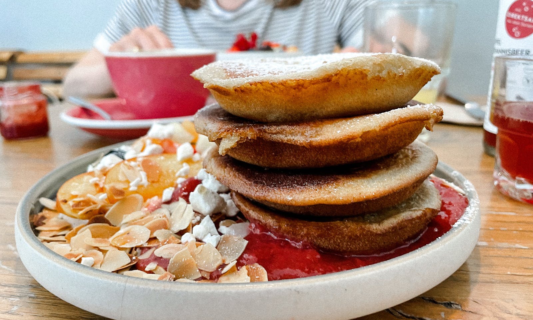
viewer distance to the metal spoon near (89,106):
477 mm
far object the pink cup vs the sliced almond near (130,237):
the pink cup
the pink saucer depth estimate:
424 mm
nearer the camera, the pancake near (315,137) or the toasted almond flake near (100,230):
the pancake
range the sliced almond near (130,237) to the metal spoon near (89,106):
259 mm
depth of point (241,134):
229 mm
